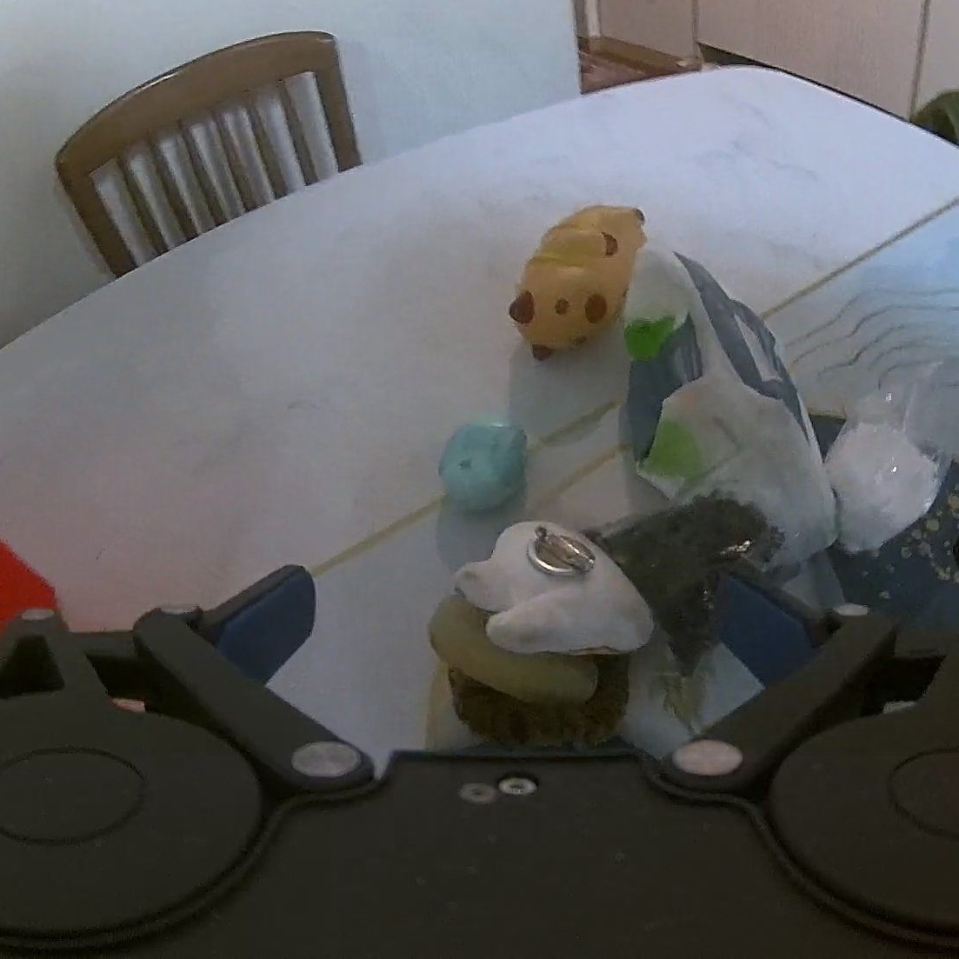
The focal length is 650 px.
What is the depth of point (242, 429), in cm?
28.3
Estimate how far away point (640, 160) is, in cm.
40.8
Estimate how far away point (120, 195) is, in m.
0.804
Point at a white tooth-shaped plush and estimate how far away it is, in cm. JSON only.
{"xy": [540, 611], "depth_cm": 16.1}
